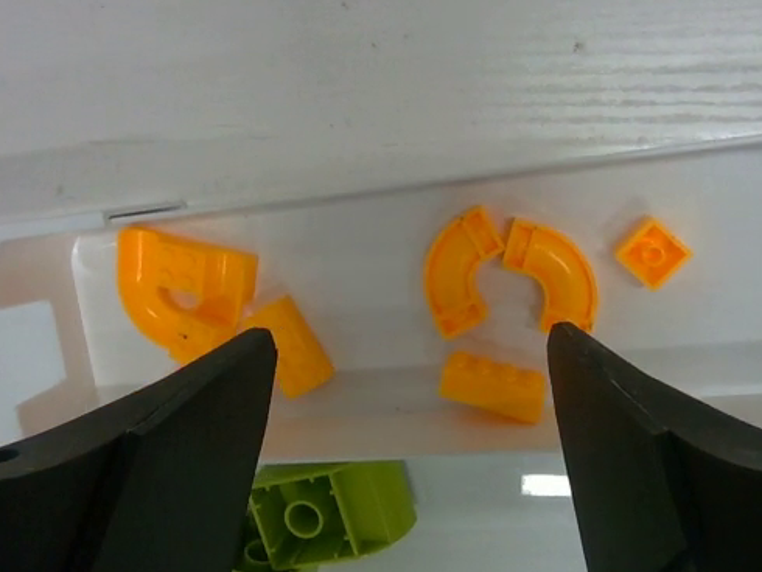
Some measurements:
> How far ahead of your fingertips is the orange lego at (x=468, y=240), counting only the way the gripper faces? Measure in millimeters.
Around 46 millimeters to go.
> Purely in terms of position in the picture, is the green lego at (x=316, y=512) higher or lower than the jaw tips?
The green lego at (x=316, y=512) is lower in the picture.
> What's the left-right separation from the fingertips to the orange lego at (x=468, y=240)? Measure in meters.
Best guess: 0.017 meters right.
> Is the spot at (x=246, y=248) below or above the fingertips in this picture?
In the picture, the spot at (x=246, y=248) is above the fingertips.
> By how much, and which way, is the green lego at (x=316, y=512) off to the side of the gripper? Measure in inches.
Roughly 1.3 inches left.
